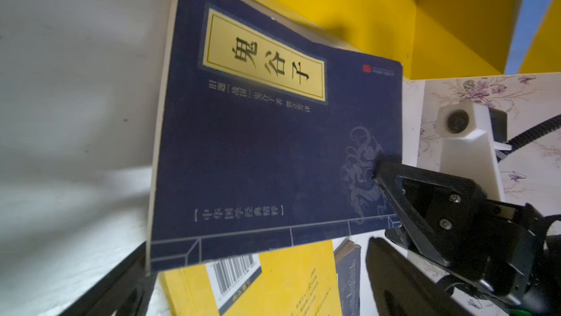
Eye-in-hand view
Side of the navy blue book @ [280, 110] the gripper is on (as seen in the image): left
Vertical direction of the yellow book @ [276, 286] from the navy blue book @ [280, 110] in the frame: down
